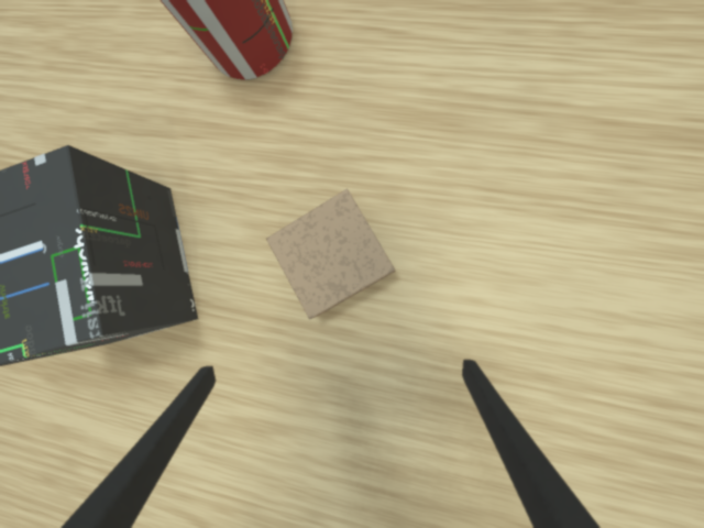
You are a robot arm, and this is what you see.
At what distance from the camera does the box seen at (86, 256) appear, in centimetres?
17.5
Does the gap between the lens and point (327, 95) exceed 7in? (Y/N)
Y
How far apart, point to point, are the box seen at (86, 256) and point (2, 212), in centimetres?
6.4
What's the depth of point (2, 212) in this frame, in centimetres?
18.5
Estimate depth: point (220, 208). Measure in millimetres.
257
